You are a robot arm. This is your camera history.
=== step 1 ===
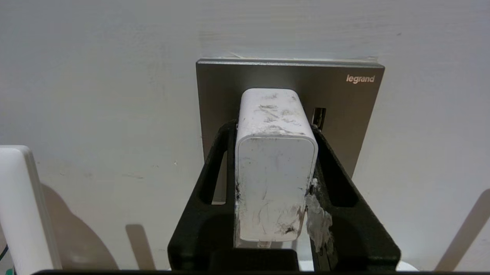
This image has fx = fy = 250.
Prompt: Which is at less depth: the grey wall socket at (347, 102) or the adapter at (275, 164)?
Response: adapter

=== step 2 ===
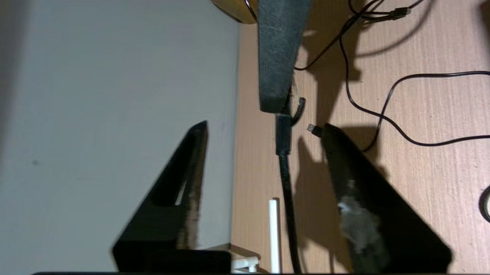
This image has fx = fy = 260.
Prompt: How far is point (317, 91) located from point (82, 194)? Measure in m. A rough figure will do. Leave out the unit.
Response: 0.40

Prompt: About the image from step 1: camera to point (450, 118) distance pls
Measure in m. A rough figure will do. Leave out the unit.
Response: 0.14

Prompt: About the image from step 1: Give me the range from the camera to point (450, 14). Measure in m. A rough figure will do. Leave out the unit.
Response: 0.12

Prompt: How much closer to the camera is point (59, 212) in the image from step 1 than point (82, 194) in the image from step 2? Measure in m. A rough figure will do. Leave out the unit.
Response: 0.16

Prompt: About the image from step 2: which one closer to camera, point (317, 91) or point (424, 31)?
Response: point (424, 31)

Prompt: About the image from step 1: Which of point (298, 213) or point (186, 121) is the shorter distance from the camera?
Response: point (298, 213)

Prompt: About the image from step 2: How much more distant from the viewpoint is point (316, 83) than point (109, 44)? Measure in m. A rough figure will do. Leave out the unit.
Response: 0.06

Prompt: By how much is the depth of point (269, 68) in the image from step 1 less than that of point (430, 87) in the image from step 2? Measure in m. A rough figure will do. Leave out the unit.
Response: 0.22

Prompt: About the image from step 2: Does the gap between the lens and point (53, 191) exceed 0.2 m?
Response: Yes

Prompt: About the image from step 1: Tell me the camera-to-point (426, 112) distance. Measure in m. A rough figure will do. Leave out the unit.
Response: 0.14

